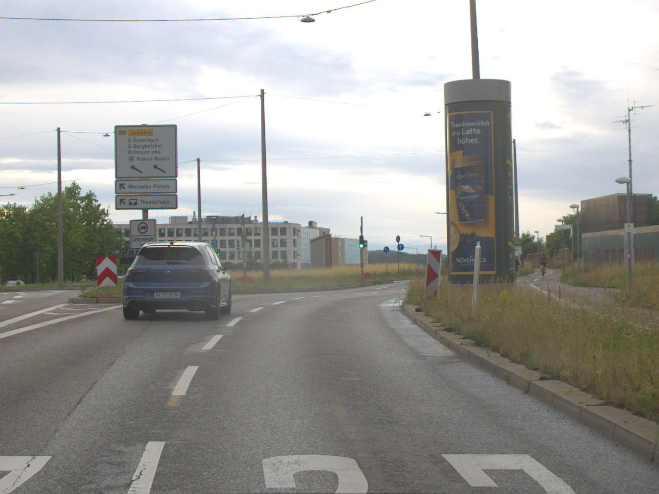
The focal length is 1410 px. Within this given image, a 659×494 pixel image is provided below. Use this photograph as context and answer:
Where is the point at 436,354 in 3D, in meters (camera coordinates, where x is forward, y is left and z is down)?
(19.10, -1.45, 1.44)

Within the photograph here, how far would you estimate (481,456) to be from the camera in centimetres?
991

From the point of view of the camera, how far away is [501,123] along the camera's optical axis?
29.7m

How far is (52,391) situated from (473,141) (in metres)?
17.4

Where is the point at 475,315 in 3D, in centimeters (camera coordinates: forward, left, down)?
(2074, -215, 101)

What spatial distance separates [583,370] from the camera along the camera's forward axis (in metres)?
13.4

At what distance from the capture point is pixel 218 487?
859cm

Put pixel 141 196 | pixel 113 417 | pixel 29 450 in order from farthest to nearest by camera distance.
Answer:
1. pixel 141 196
2. pixel 113 417
3. pixel 29 450

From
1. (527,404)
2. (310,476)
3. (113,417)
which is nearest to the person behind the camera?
(310,476)

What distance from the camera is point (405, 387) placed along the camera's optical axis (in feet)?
47.6

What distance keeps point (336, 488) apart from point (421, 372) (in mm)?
7697

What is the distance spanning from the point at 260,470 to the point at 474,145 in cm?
2120

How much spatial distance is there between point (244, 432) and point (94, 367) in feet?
19.5

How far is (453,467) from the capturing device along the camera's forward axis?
9.44m

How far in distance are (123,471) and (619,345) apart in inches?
300

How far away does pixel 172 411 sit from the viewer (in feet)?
40.3

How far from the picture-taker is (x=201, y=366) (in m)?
16.8

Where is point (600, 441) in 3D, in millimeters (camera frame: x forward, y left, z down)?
(10592, -2032, 1449)

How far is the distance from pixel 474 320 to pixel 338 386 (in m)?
6.42

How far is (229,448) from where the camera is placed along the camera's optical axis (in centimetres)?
1041

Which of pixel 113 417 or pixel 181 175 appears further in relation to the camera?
pixel 181 175

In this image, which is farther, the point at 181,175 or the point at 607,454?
the point at 181,175

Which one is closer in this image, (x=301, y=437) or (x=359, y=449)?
(x=359, y=449)
